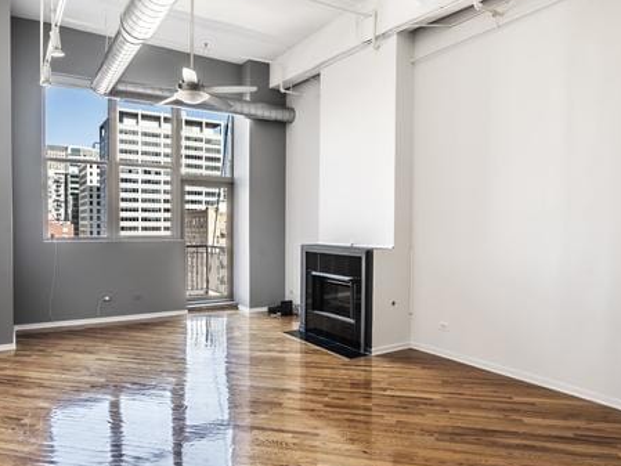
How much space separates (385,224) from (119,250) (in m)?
3.82

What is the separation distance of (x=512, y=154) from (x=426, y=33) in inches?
70.2

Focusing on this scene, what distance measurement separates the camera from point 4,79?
16.4 feet

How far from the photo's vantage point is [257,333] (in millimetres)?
6047

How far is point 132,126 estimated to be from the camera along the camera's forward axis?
22.7ft

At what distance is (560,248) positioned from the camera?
404cm

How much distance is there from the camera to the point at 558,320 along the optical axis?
4.04 metres

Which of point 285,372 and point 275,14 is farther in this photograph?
point 275,14

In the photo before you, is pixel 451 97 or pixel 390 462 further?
pixel 451 97

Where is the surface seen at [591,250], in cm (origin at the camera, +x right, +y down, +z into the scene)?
(228, 15, 382)

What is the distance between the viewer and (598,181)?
149 inches

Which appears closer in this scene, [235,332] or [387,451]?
[387,451]

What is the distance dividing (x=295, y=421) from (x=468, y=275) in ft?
8.16

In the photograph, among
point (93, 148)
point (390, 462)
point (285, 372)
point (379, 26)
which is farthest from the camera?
point (93, 148)

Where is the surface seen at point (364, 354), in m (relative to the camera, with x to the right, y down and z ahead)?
(0.59, 1.34, 5.09)

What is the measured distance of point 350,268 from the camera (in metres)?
5.38

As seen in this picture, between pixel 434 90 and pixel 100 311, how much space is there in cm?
522

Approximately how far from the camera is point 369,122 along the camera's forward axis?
566 centimetres

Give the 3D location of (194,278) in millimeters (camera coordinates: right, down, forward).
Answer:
(-1989, 788, 7962)

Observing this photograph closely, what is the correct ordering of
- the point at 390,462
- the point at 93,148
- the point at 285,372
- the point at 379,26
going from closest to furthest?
1. the point at 390,462
2. the point at 285,372
3. the point at 379,26
4. the point at 93,148

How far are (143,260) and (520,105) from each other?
5.28 meters

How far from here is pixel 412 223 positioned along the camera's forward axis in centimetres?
543

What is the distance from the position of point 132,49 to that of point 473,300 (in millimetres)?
4269
